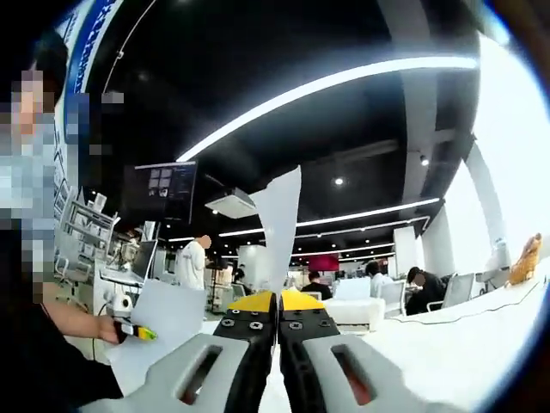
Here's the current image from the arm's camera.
How far away from the viewer does the hanging monitor at (163, 191) sit? (Unit: feet) Roughly is fine. -> Close to 3 ft.
Camera-to-point (221, 136) range? (Unit: feet) Roughly is fine. -> Close to 6 ft.
Tell me which of point (259, 67) and point (349, 137) is more distant from the lens. -> The more distant is point (349, 137).
how far away is point (253, 224) from the camera in this shot
(Unit: feet) Roughly is fine. -> Close to 17 ft.
From the viewpoint of this shot, is point (270, 59) under 2 ft away? -> no
Of point (375, 266) and point (244, 288), which is a longer way from the camera? -> Point (244, 288) is the more distant one.
What is the direct line distance between the hanging monitor at (163, 191) and point (375, 266)? (Unit: feet) Roughly is fine. -> It comes to 8 ft.
